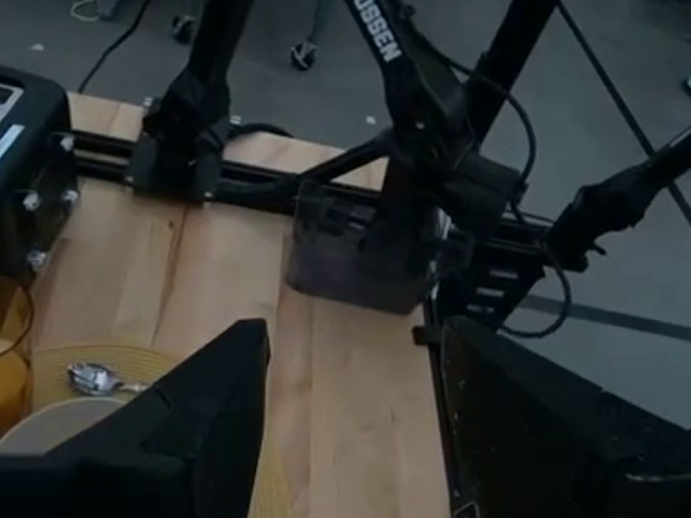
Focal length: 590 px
depth gap pixel [57, 77] vs pixel [64, 148] (inches): 59.8
depth of pixel [451, 17] (inches): 143.9
deeper object, pixel [97, 429] vs pixel [8, 269]: pixel [8, 269]
pixel [244, 215] camera distance (inches): 32.3
pixel [277, 9] / pixel [244, 215] distance (inches): 103.1
pixel [64, 148]–pixel [57, 77] distance (inches): 71.0
distance camera to pixel [277, 9] (inches): 121.9
